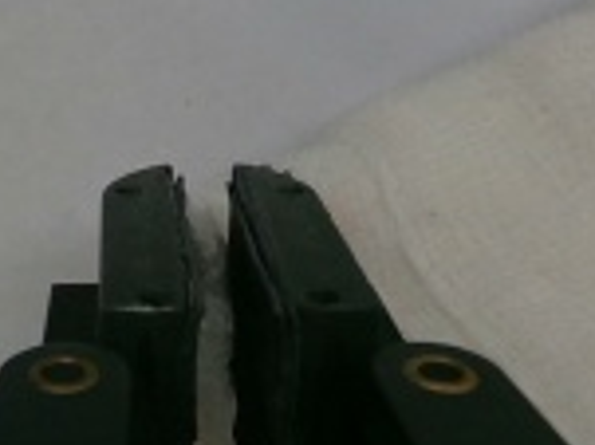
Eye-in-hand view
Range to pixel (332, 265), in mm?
Around 85 mm
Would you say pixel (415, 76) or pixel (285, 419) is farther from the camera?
Pixel (415, 76)
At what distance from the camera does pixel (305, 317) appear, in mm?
Around 77 mm
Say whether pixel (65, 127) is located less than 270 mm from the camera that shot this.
Yes
